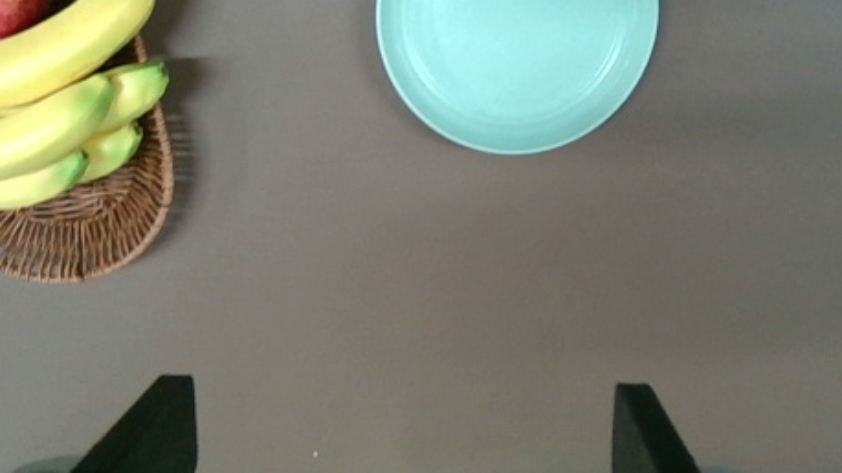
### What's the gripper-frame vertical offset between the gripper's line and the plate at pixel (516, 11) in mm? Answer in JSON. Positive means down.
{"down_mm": -135}

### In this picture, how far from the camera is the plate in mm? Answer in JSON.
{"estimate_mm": 520}

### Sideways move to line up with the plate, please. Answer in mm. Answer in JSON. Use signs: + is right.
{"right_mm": 58}

